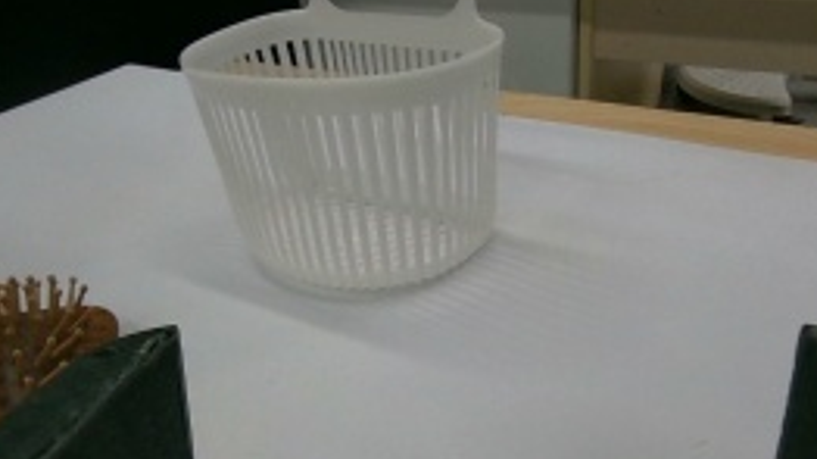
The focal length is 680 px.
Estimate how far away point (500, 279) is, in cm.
29.7
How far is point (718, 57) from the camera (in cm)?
131.9
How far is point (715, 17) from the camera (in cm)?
127.8
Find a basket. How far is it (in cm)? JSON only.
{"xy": [350, 157], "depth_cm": 25.3}
